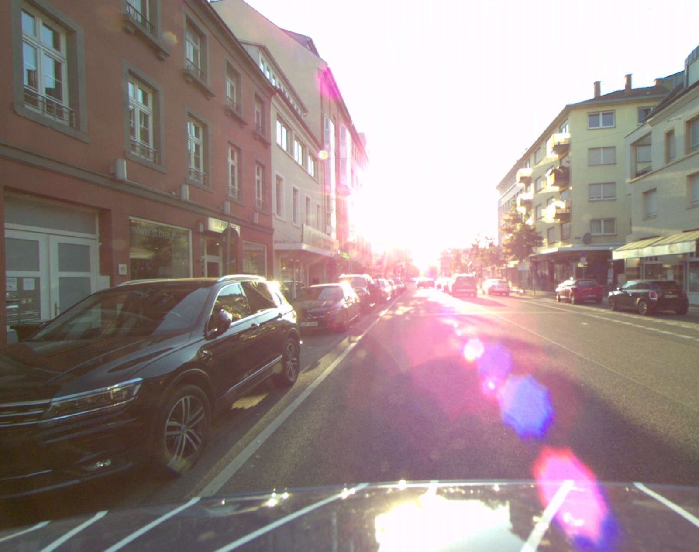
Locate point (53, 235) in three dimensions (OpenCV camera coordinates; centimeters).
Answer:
(-536, -74, 890)

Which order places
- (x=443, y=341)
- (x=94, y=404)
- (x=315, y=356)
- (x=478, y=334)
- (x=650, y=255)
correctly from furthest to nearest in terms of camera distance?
(x=650, y=255)
(x=478, y=334)
(x=443, y=341)
(x=315, y=356)
(x=94, y=404)

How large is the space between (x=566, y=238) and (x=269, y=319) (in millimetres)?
34084

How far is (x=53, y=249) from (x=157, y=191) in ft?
9.88

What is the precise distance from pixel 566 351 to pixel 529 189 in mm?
42949

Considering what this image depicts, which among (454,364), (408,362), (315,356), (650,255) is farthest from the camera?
(650,255)

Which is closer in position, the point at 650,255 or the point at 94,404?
the point at 94,404

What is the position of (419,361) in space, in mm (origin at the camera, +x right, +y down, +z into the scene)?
(1423, 1696, 7678)

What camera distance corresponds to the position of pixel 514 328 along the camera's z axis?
1124cm

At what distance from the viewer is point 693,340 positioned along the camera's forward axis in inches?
336

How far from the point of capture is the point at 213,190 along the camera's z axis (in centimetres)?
1398

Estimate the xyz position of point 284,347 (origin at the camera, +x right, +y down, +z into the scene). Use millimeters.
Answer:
(-931, 1129, 6588)

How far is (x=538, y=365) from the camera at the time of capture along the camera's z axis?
21.7 feet

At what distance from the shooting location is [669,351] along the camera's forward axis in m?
7.31

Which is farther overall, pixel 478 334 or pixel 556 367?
pixel 478 334

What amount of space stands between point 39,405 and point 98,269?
739cm

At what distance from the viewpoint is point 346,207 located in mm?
36349

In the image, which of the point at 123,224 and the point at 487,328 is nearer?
the point at 123,224

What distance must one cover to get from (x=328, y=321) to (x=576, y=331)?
709 centimetres

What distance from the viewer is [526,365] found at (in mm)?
6661

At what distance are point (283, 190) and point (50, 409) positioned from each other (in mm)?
18040

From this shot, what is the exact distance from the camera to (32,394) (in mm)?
3208

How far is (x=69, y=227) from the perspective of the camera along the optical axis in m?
9.22
